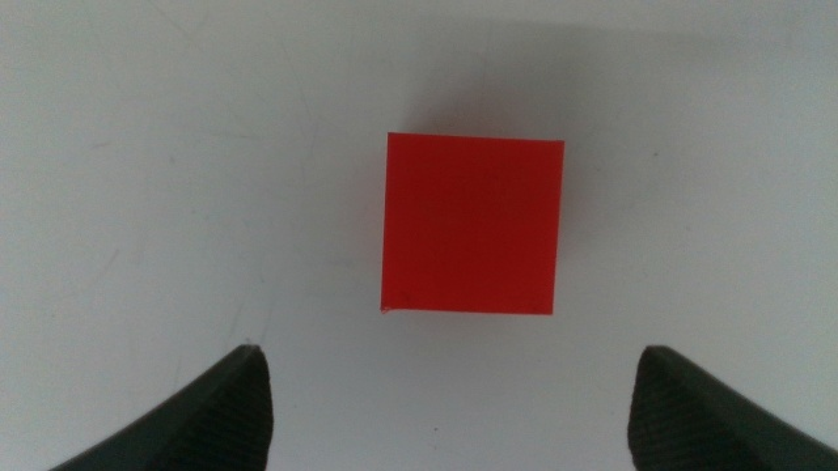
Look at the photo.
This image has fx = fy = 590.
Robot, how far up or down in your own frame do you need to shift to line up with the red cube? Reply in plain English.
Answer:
Nudge it 1.0 inches up.
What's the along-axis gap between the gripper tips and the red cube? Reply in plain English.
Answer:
2.4 inches or so.
